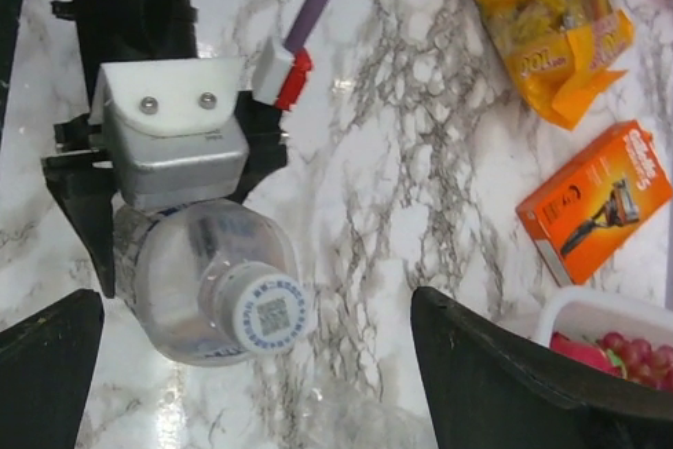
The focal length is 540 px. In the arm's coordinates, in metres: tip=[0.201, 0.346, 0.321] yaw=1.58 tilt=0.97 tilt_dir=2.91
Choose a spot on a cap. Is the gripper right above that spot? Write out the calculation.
Cap: at (259, 302)
Where the gripper would land: (225, 295)
Error right in the picture ≈ 0.010 m
Error up in the picture ≈ -0.002 m
Picture right, in the arm's axes = (cos(yaw), sin(yaw)) = (cos(1.58), sin(1.58)) = (-0.009, 1.000)
Picture up, in the arm's axes = (-sin(yaw), cos(yaw)) = (-1.000, -0.009)
Move = error right · picture right + error up · picture up = 0.010 · (-0.009, 1.000) + (-0.002) · (-1.000, -0.009) = (0.002, 0.010) m
New position = tip + move = (0.201, 0.346) + (0.002, 0.010) = (0.203, 0.356) m
Distance to move = √(0.002² + 0.010²) = 0.010 m
Lined up (within 0.02 m)? 0.010 < 0.02, so yes
